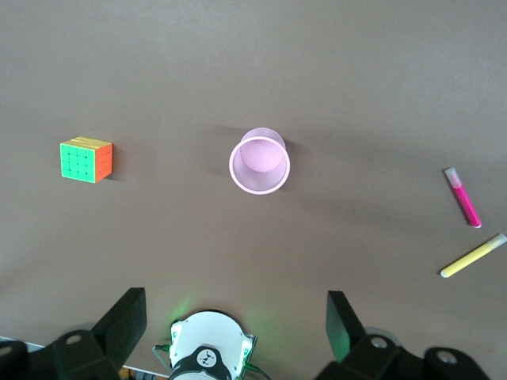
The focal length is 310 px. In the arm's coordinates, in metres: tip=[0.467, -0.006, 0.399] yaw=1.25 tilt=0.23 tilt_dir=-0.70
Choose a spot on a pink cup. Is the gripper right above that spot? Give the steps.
Pink cup: pixel (259, 164)
Going straight down, the gripper lands at: (269, 161)
Gap right in the image ≈ -0.016 m
Gap up in the image ≈ -0.004 m
Image right, in the arm's axes = (cos(yaw), sin(yaw)) = (cos(1.25), sin(1.25)) = (0.315, 0.949)
Image up, in the arm's axes = (-sin(yaw), cos(yaw)) = (-0.949, 0.315)
Move = gap right · image right + gap up · image up = -0.016 · (0.315, 0.949) + (-0.004) · (-0.949, 0.315) = (-0.001, -0.016) m
Target = tip + move = (0.467, -0.006) + (-0.001, -0.016) = (0.466, -0.022) m
Length of the move = √((-0.001)² + (-0.016)²) = 0.016 m
Lined up (within 0.02 m)? 0.016 < 0.02, so yes
